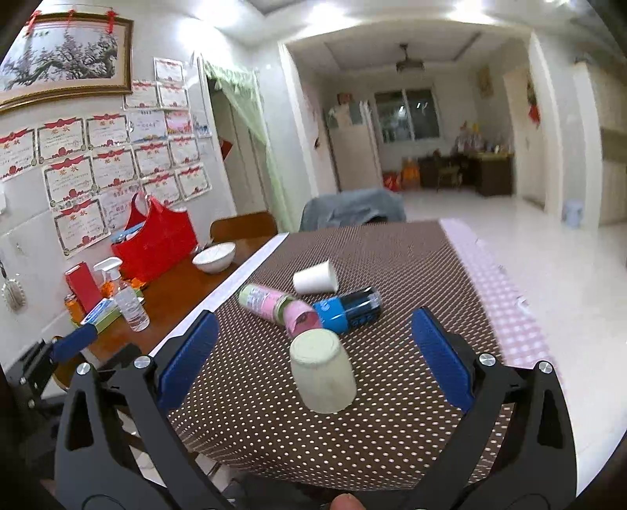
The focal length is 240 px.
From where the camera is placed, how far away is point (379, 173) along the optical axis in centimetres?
384.3

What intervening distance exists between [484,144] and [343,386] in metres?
5.195

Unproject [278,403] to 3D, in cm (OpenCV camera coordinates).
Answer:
(-5.1, 22.6, 28.8)

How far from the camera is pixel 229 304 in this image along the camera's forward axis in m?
0.577

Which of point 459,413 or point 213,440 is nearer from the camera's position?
point 459,413

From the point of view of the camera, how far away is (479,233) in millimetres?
2131

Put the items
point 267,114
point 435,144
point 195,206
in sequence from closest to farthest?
point 195,206
point 267,114
point 435,144

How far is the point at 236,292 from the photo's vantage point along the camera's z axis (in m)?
0.631

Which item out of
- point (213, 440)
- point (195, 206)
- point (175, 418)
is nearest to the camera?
point (213, 440)

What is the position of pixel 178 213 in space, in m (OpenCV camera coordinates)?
(-0.644, -0.141, 1.016)

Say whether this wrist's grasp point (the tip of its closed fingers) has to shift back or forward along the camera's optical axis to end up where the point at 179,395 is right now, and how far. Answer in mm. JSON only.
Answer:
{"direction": "back", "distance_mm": 64}

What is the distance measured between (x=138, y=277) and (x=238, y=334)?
67.3 centimetres

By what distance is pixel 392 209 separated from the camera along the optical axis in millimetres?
1077

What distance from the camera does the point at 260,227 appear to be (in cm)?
119.5

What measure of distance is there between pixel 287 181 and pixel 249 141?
0.604m

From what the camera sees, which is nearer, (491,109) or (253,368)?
(253,368)

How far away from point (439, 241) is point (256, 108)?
225.9 cm

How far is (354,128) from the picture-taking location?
140.11 inches

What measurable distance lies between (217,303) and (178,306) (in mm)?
143

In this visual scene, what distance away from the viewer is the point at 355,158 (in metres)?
3.761

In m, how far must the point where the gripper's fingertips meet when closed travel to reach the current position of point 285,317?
0.312

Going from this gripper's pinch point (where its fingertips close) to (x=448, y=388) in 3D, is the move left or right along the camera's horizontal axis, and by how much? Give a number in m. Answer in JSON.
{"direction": "right", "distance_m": 0.048}

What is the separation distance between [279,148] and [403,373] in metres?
2.501

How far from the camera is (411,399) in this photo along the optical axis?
0.249 m

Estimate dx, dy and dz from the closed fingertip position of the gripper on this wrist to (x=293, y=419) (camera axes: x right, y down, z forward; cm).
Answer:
(-2.9, 19.6, 12.9)

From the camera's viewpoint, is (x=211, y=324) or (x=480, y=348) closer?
(x=211, y=324)

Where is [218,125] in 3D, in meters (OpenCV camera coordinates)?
(-1.041, -1.273, 2.255)
